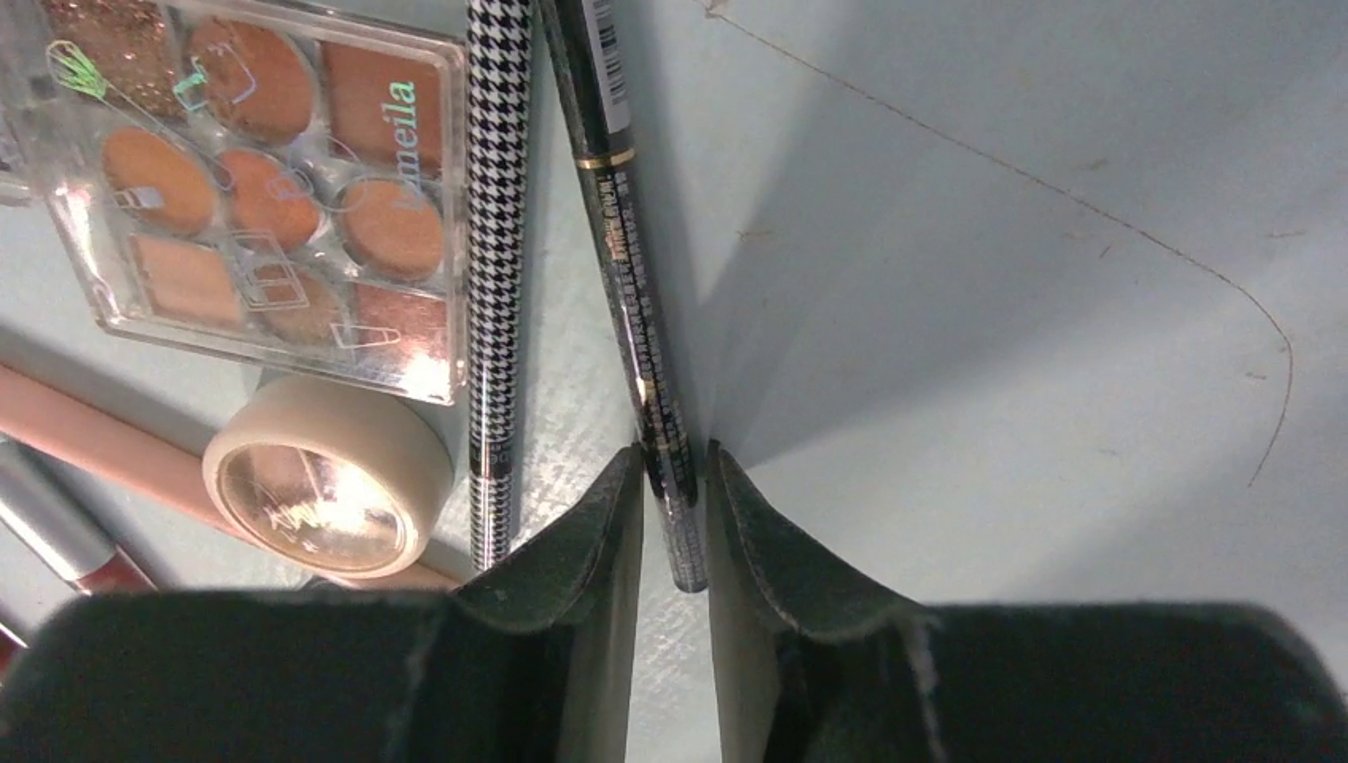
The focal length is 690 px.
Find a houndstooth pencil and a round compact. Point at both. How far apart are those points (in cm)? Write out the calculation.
Houndstooth pencil: at (498, 350), depth ≈ 13.0 cm
Round compact: at (325, 464), depth ≈ 14.2 cm
Difference across the image ≈ 4.6 cm
Depth difference = 14.2 − 13.0 = 1.2 cm
Distance = √(difference across the image² + depth difference²) = √(4.6² + 1.2²) = 4.8 cm
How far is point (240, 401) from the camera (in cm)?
15.4
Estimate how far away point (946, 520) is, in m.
0.153
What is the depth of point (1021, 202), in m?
0.108
